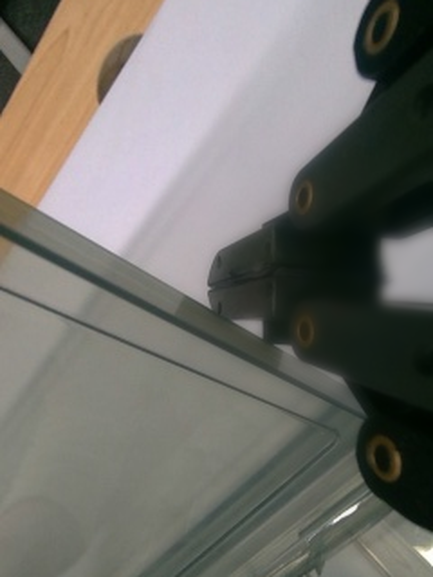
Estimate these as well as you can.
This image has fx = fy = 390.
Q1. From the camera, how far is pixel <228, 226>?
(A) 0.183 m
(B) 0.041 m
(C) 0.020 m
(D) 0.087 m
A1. A

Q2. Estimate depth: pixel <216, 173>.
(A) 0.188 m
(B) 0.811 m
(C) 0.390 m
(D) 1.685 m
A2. A

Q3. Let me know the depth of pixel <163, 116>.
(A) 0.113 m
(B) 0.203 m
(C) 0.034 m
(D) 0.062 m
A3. B

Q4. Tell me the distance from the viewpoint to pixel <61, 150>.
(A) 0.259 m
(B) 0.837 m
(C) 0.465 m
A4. A

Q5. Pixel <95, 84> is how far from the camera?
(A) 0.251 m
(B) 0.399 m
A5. A

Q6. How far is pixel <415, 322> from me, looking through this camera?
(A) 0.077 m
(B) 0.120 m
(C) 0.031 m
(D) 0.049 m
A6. D

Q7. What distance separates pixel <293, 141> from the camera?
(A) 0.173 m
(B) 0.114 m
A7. A

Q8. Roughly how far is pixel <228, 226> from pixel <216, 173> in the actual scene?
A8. 0.026 m

